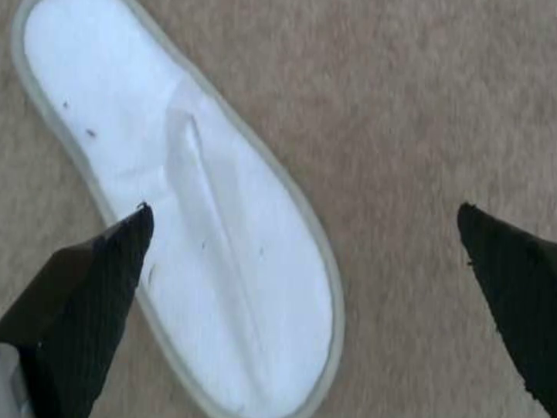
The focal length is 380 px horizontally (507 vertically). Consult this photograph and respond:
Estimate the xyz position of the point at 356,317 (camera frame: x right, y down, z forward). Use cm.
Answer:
(4.8, 5.0, 22.5)

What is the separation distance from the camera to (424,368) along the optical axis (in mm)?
222

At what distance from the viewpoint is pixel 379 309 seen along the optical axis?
22.6 centimetres

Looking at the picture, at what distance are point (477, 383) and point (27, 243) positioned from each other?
281 mm

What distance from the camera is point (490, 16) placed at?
0.867 feet

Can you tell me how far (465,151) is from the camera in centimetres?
24.6

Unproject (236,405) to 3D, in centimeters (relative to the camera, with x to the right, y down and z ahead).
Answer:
(-2.3, 8.0, 20.0)

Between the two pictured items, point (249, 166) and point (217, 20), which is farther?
point (217, 20)

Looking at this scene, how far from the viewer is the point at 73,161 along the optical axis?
23.5 centimetres

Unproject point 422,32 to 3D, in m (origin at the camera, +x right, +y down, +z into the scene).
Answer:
(0.100, -0.092, 0.260)

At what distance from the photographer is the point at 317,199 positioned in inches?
9.28

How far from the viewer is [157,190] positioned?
20.7 centimetres

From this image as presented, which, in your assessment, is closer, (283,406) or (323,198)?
(283,406)

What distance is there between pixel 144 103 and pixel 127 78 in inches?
0.63

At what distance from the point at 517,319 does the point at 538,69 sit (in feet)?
0.73

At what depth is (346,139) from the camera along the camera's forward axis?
244 millimetres

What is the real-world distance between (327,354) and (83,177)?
0.559 feet

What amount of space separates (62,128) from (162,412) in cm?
14.5

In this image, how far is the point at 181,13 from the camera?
25.4cm

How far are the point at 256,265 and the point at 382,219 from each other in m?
0.09

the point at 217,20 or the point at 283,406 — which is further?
the point at 217,20
